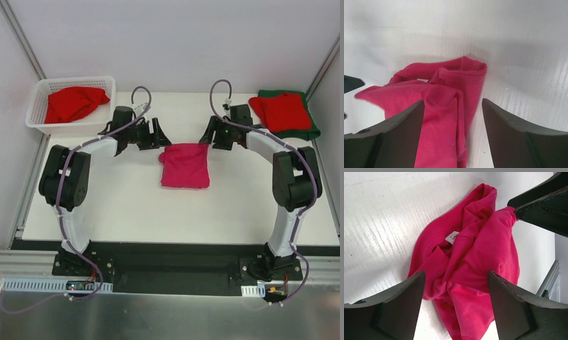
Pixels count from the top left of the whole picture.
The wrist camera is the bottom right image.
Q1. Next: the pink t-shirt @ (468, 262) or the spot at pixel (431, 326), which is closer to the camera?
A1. the pink t-shirt @ (468, 262)

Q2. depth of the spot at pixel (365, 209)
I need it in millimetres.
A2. 138 millimetres

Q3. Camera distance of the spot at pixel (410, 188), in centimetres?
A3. 16.7 centimetres

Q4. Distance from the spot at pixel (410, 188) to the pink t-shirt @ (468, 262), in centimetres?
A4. 10.7 centimetres

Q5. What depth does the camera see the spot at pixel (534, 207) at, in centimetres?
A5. 20.9 centimetres

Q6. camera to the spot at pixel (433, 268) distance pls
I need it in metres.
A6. 0.165 metres

